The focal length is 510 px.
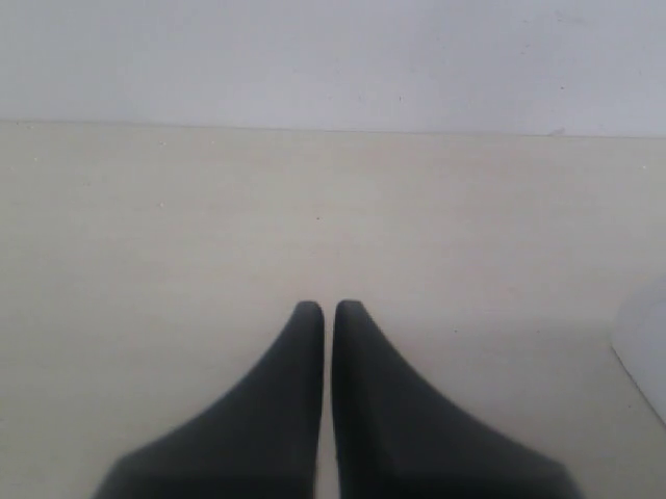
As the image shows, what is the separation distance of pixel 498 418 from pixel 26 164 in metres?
0.501

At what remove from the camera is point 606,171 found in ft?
1.855

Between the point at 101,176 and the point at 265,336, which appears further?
the point at 101,176

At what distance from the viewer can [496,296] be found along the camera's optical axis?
37.5cm

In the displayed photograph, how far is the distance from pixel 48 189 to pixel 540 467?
0.523m

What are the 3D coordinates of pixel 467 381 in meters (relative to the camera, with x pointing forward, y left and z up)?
(0.308, -0.082, -0.093)

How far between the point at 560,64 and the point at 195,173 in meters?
0.444

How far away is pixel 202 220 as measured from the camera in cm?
44.9

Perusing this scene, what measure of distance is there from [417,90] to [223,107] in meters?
0.237

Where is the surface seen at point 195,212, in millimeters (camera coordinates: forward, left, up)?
(460, 122, 12)

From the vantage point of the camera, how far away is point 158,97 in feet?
2.004

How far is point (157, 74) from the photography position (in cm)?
59.5

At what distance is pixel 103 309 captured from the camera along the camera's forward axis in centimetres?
35.2

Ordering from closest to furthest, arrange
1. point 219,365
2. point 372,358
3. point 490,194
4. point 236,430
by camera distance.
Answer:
point 236,430 → point 372,358 → point 219,365 → point 490,194

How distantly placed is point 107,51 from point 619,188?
571 mm

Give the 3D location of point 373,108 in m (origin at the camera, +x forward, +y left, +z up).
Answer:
(0.630, -0.051, 0.145)

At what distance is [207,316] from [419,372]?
0.476ft

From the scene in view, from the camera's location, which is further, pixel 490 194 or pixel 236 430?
pixel 490 194

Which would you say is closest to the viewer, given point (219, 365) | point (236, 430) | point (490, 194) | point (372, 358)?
point (236, 430)

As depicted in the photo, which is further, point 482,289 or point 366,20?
point 366,20

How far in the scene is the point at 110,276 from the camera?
0.382 meters

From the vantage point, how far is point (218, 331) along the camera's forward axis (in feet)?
1.106

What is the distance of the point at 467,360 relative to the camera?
1.057 feet
